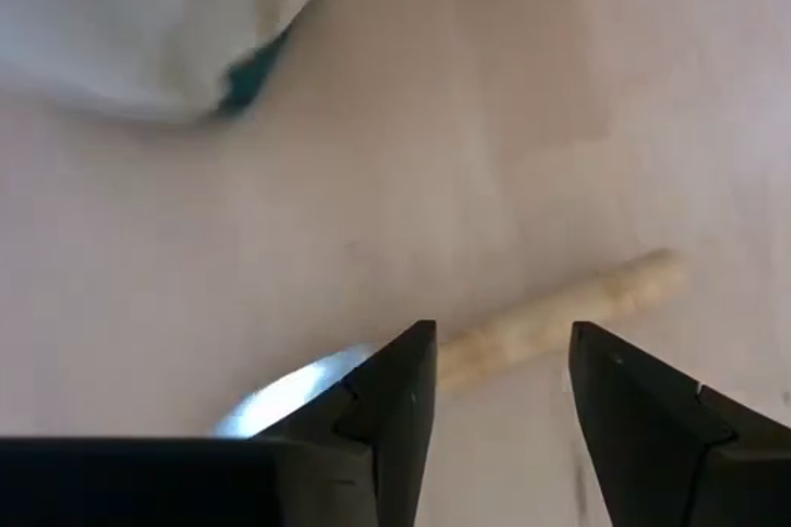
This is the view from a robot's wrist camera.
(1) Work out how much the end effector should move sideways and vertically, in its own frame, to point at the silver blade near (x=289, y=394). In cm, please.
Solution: left 6.7, down 4.7
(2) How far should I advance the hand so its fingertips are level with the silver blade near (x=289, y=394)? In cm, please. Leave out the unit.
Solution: 4.7
